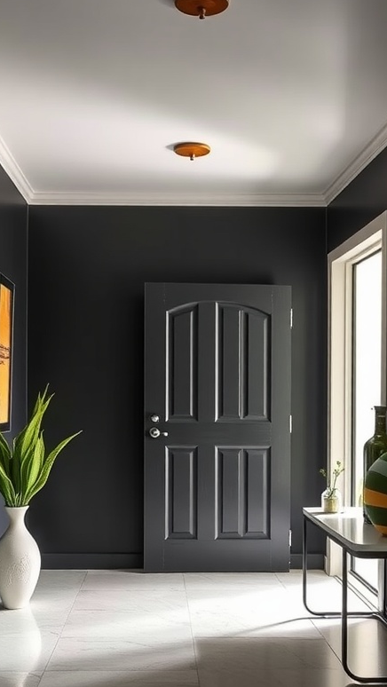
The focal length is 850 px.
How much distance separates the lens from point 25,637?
3.93m

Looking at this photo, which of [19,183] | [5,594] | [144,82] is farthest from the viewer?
[19,183]

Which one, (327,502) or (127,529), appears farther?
(127,529)

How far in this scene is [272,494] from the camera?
18.6ft

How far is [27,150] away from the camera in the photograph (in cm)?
476

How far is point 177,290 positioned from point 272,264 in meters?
0.72

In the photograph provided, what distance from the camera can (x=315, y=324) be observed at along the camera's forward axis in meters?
5.89

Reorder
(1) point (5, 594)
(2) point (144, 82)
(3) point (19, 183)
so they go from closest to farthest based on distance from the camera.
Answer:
1. (2) point (144, 82)
2. (1) point (5, 594)
3. (3) point (19, 183)

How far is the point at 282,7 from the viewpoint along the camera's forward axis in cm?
303

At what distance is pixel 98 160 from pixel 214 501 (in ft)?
7.58

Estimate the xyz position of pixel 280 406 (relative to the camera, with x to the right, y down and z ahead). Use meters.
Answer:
(0.58, 0.43, 5.70)

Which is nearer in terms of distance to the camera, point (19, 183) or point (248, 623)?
point (248, 623)

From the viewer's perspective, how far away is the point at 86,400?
227 inches

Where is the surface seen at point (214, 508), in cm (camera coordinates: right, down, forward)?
(14, 110, 560)

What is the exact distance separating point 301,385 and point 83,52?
3072 millimetres

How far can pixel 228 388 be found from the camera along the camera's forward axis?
567 centimetres

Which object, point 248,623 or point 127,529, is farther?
point 127,529

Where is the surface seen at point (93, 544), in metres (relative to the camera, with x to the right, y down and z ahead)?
(-0.68, 1.36, 5.70)

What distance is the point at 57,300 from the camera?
19.0ft

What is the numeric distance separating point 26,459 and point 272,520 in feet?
6.32

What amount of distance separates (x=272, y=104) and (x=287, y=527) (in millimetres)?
2868

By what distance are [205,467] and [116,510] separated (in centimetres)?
68

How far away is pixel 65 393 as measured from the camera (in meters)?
5.76
